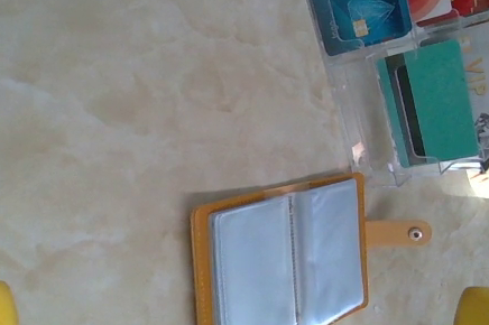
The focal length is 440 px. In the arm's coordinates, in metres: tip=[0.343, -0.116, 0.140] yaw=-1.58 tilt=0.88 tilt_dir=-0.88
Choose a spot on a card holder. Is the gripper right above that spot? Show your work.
Card holder: at (278, 277)
Where the gripper would land: (34, 240)
Error right in the picture: about 0.141 m
Error up in the picture: about -0.034 m
Picture right, in the arm's axes = (cos(yaw), sin(yaw)) = (cos(-1.58), sin(-1.58)) = (-0.009, -1.000)
Picture up, in the arm's axes = (-sin(yaw), cos(yaw)) = (1.000, -0.009)
Move = error right * picture right + error up * picture up = 0.141 * (-0.009, -1.000) + (-0.034) * (1.000, -0.009) = (-0.035, -0.141) m
New position = tip + move = (0.343, -0.116) + (-0.035, -0.141) = (0.308, -0.257) m
Length of the move = sqrt((-0.035)^2 + (-0.141)^2) = 0.145 m
Lined up (within 0.02 m)? 0.145 >= 0.02, so no
